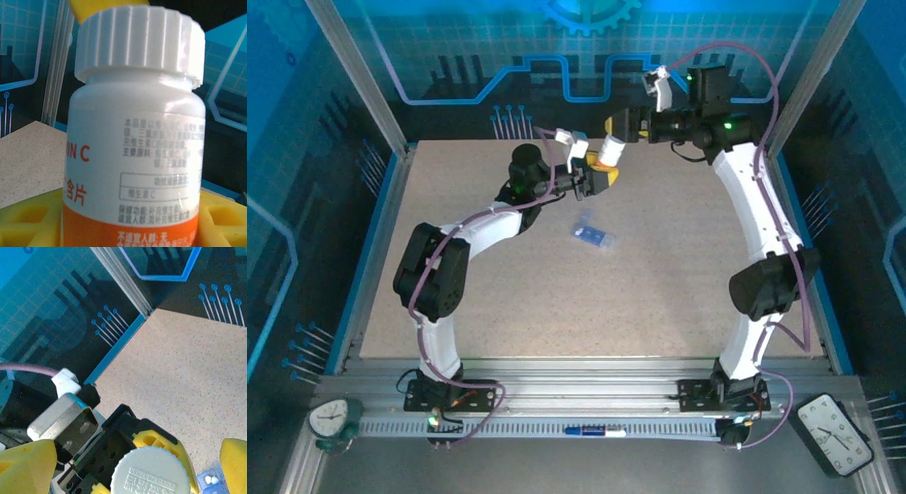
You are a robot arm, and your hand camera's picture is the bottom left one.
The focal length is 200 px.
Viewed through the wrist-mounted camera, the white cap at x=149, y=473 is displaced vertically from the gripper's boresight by 0.8 inches down.
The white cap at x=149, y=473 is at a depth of 4.1 inches.
